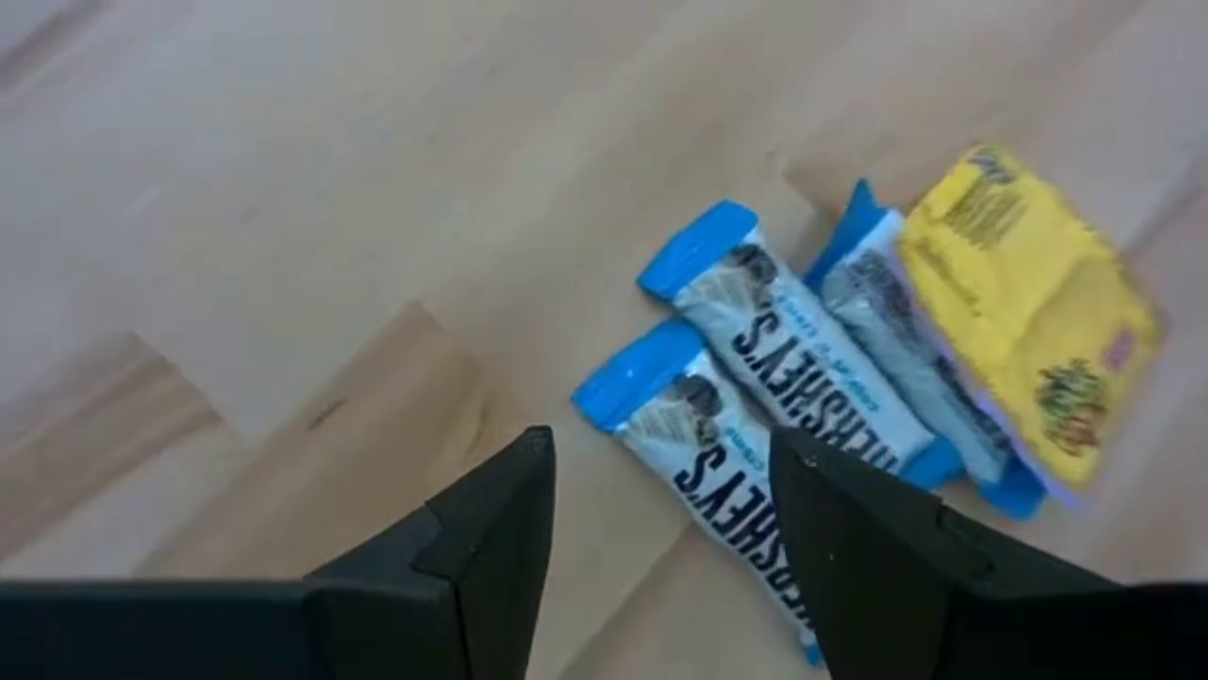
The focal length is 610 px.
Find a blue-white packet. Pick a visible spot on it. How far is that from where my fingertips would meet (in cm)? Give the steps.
Where the fingertips would meet: at (666, 452), depth ~ 11.0 cm
Blue-white packet: at (782, 346), depth ~ 14.9 cm
Forward = object depth - fingertip depth = 14.9 - 11.0 = 3.9 cm
Right of the fingertips ~ 3.2 cm
Down from the fingertips ~ -1.9 cm
Straight-line distance = sqrt(forward**2 + right**2 + down**2) = sqrt(3.9**2 + 3.2**2 + (-1.9)**2) = 5.4 cm
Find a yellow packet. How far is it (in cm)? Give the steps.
Location: (1039, 308)
Edge pixels: (945, 178), (1117, 419)
Apparent size = sqrt((1117 - 945)**2 + (419 - 178)**2) = 296 px
True size ~ 8.0 cm
Distance from the camera = focal length * true size / apparent size = 610 * 8.0 / 296 = 16.5 cm
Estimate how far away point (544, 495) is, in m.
0.092
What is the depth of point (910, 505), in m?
0.074
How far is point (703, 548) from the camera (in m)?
0.152
